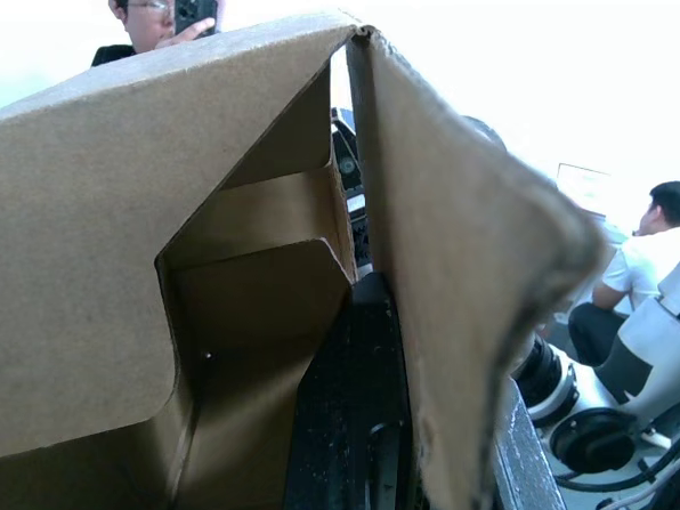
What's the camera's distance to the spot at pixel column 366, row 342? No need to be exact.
7 cm
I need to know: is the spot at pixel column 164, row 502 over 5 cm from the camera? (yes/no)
Yes
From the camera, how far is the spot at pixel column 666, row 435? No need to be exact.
36 cm
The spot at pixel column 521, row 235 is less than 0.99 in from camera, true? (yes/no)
No
